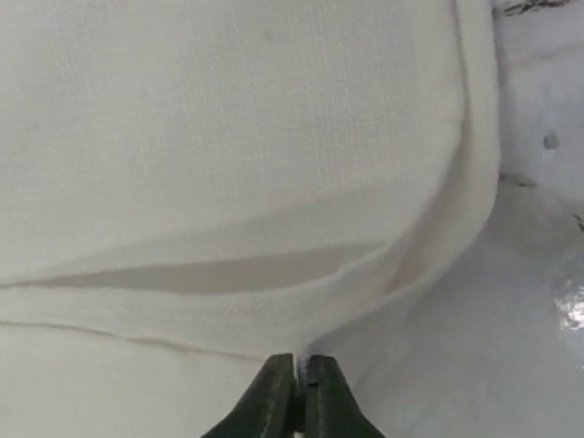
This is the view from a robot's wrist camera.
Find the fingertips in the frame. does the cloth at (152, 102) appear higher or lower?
In the frame, the cloth at (152, 102) appears higher than the fingertips.
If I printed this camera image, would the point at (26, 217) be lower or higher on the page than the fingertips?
The point at (26, 217) is higher in the camera image.
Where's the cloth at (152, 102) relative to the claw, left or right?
Going by the photo, left.
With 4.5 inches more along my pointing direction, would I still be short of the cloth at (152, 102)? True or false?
False
